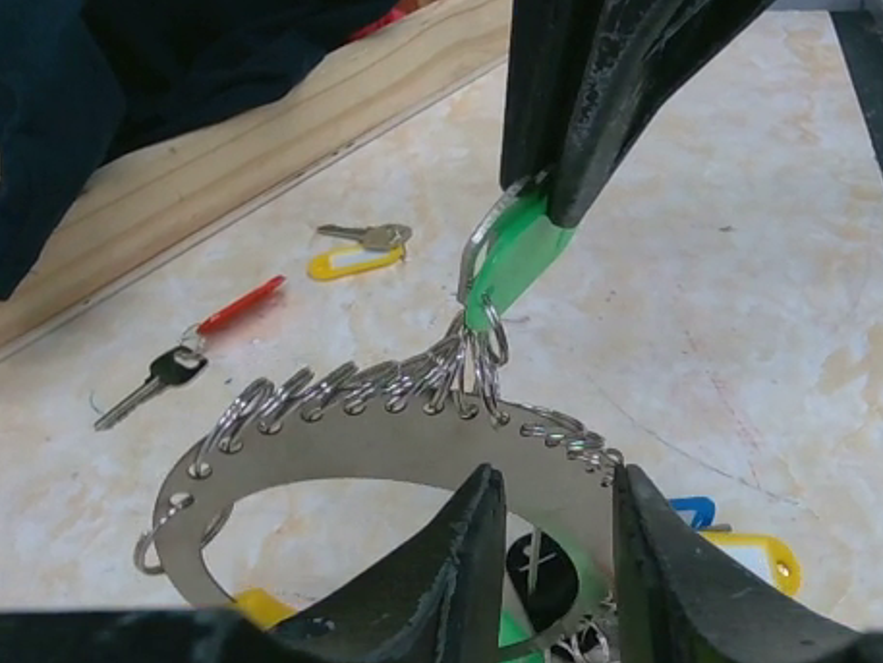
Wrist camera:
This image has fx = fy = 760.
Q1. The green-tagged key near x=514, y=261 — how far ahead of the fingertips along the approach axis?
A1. 2.2cm.

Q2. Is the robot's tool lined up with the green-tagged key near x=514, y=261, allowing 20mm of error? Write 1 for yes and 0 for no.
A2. 0

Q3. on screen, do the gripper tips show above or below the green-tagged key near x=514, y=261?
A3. Below.

